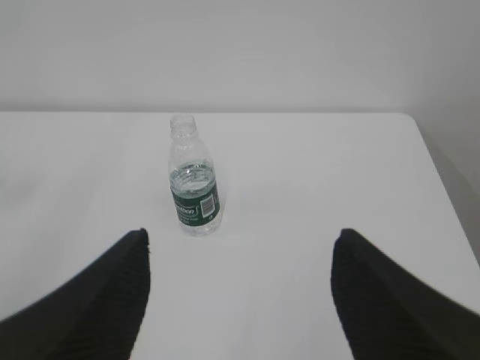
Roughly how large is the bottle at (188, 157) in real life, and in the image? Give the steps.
Actual size ≈ 16.9 cm
Edges: (182, 115), (201, 235)
Apparent size = sqrt((201 - 182)^2 + (235 - 115)^2) = 121 px
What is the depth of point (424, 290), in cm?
8.2
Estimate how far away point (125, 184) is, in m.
0.604
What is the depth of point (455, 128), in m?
0.742
